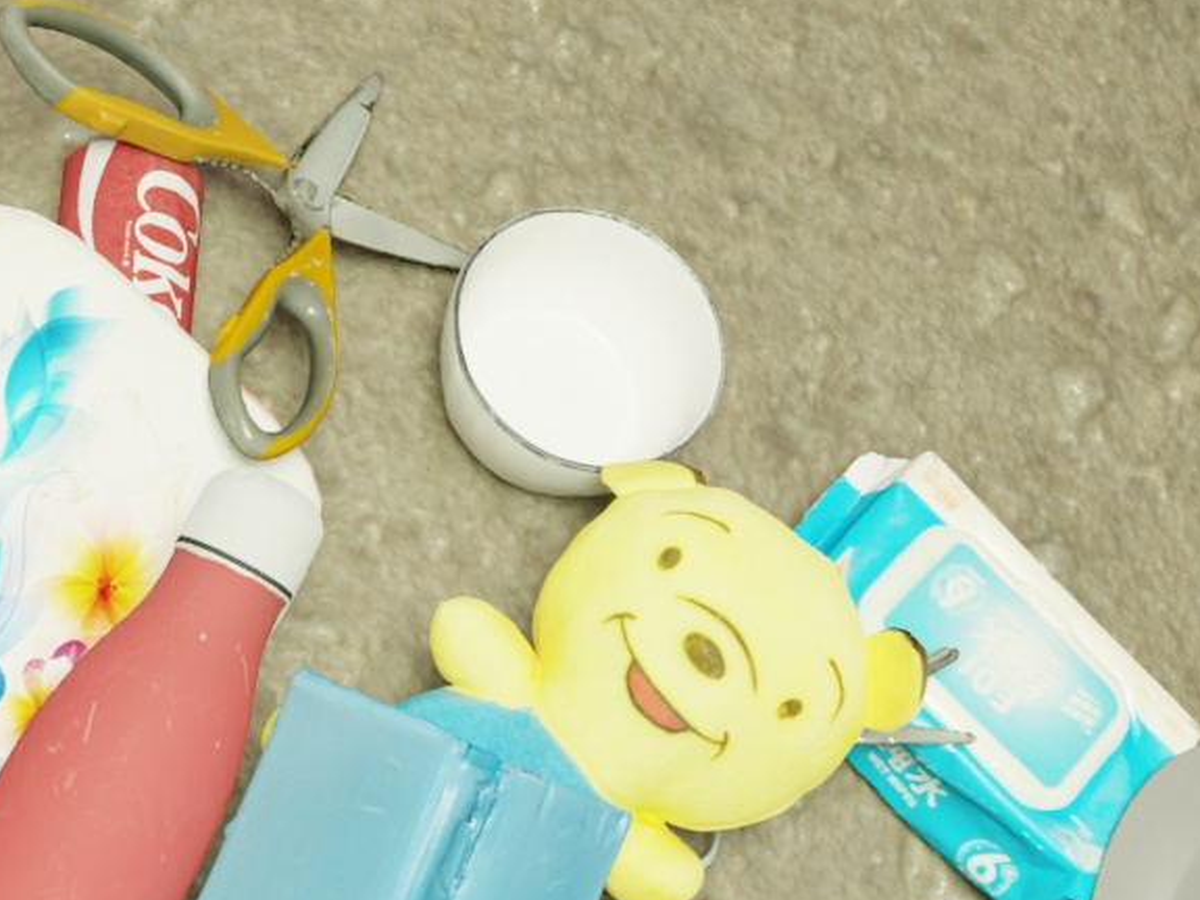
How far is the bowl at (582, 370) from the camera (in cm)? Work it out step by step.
Edges: (582, 209), (582, 497)
Physical size ≈ 11.7 cm
Size in pixels = 497 − 209 = 288 px
Focal length ≈ 1910 px
Distance from the camera = focal length × physical size / size in pixels = 1910 × 11.7 / 288 = 77.6 cm
